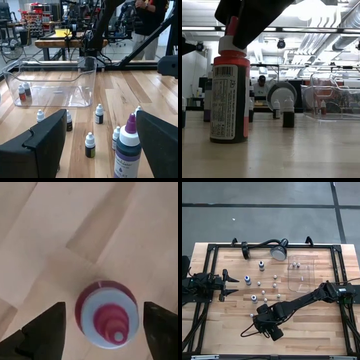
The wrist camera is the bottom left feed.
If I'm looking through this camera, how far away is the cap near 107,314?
The depth is 9.0 centimetres.
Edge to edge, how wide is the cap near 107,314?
Somewhere near 1.5 centimetres.
